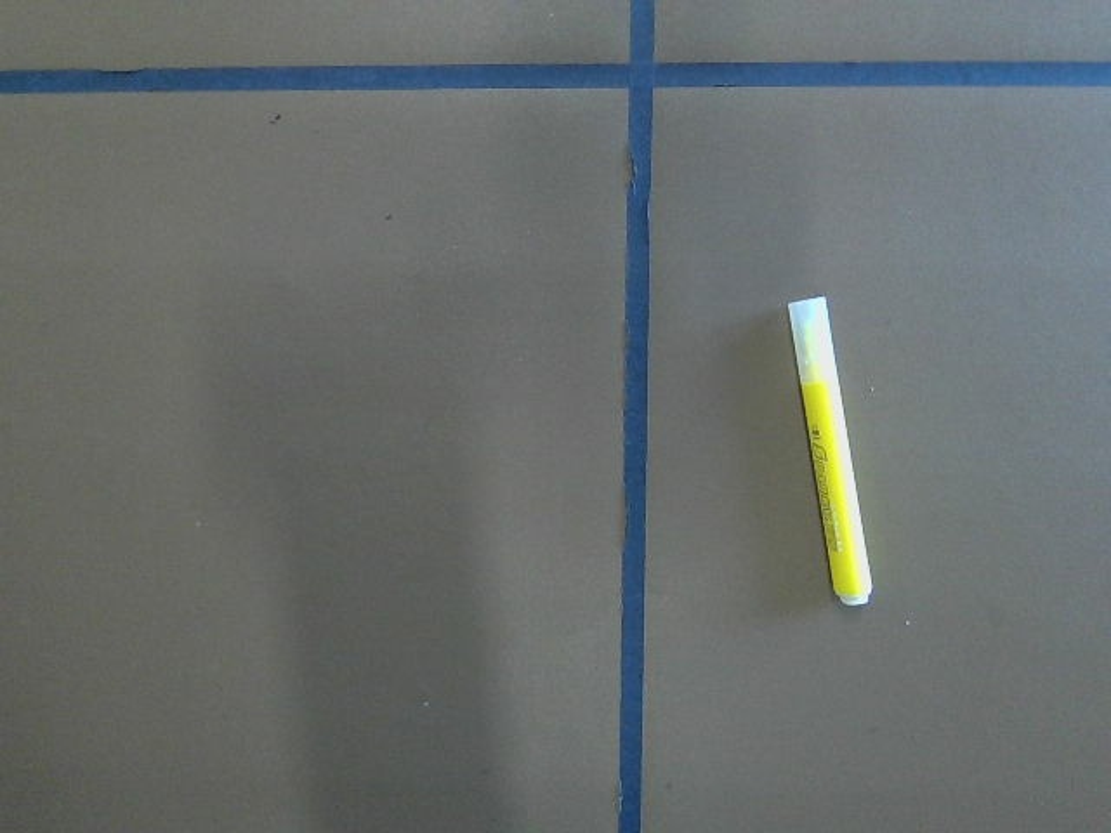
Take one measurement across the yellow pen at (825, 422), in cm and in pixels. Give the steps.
Real span ≈ 13.3 cm
Opposite edges: (806, 301), (855, 604)
Span in pixels = sqrt((855 - 806)^2 + (604 - 301)^2) = 307 px
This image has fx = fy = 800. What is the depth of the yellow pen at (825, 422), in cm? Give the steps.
Depth = focal length * real span / span in pixels = 800 * 13.3 / 307 = 34.7 cm
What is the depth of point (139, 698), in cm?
36.9
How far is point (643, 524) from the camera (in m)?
0.36
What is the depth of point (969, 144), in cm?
34.1
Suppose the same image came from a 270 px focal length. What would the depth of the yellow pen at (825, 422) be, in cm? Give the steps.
Depth = focal length * real span / span in pixels = 270 * 13.3 / 307 = 11.7 cm
